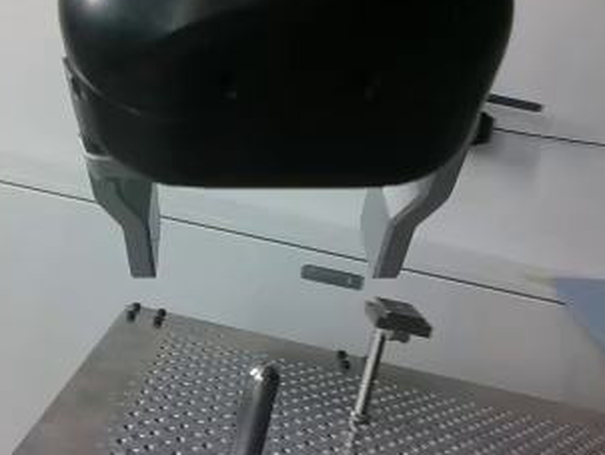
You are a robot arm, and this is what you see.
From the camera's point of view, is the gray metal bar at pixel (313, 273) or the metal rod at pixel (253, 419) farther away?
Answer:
the gray metal bar
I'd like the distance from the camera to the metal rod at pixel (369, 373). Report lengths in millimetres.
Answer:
543 millimeters
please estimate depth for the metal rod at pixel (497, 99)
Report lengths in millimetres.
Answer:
1260 millimeters
